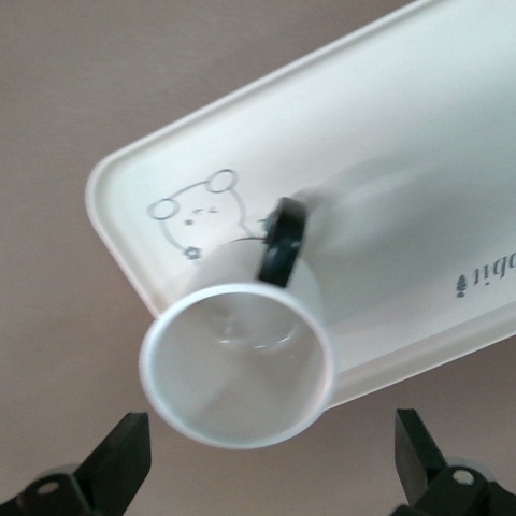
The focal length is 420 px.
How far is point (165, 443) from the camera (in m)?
0.326
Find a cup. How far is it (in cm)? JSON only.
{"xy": [239, 368], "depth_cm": 27.5}
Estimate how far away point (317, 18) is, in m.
0.228
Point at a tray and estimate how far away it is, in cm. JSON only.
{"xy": [444, 140], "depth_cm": 25.1}
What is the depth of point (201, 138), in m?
0.246
